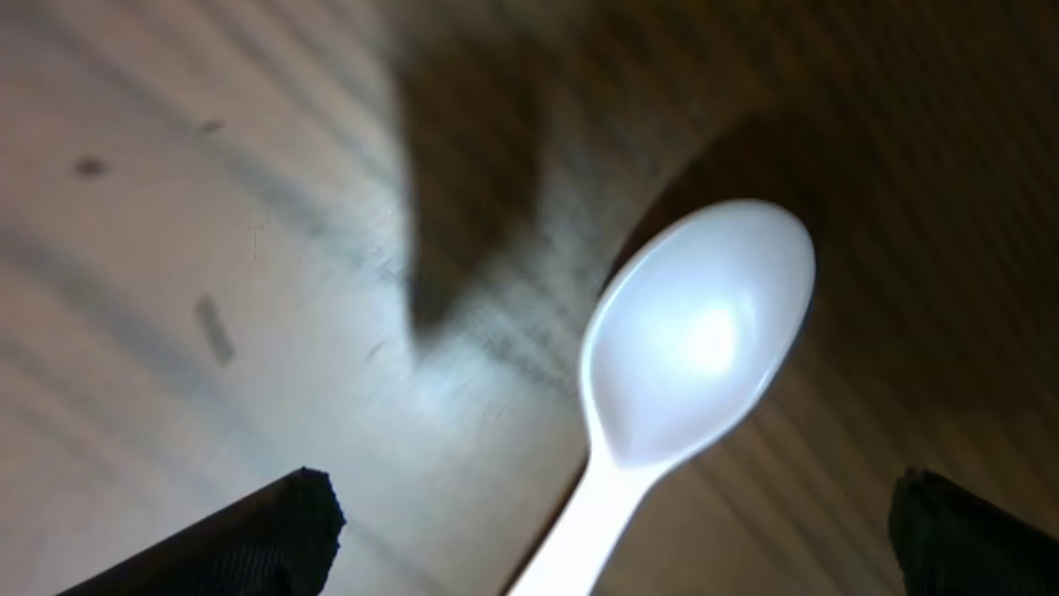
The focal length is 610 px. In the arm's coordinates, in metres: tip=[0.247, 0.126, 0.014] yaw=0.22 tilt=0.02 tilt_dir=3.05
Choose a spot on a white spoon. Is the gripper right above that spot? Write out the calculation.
White spoon: pixel (692, 327)
Where the gripper would land: (605, 424)
Gap right in the image ~ 0.014 m
Gap up in the image ~ 0.020 m
Image right, in the arm's axes = (cos(yaw), sin(yaw)) = (cos(0.22), sin(0.22)) = (0.976, 0.218)
Image up, in the arm's axes = (-sin(yaw), cos(yaw)) = (-0.218, 0.976)
Move = gap right * image right + gap up * image up = 0.014 * (0.976, 0.218) + 0.020 * (-0.218, 0.976) = (0.009, 0.023) m
New position = tip + move = (0.247, 0.126) + (0.009, 0.023) = (0.256, 0.149) m
Length of the move = sqrt(0.009**2 + 0.023**2) = 0.025 m
Lined up (within 0.02 m)? 0.025 >= 0.02, so no
